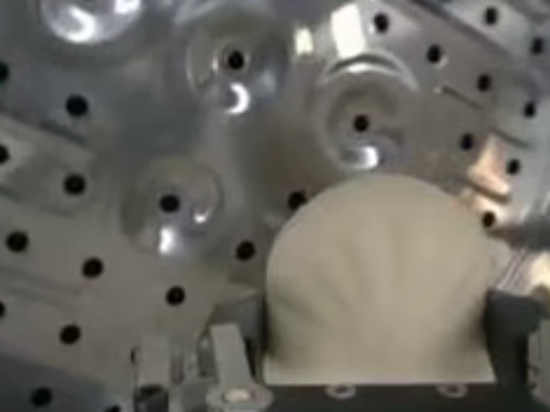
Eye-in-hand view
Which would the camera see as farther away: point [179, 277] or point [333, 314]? point [179, 277]
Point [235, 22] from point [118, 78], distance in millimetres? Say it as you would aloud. forty-one millimetres
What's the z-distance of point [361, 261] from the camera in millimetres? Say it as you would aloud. two hundred eighteen millimetres
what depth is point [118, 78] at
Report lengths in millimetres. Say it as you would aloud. two hundred forty-four millimetres
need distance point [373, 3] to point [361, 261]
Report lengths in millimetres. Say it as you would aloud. ninety-five millimetres
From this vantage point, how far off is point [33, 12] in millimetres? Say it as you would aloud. two hundred thirty millimetres
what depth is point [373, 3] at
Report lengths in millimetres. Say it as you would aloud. two hundred sixty millimetres
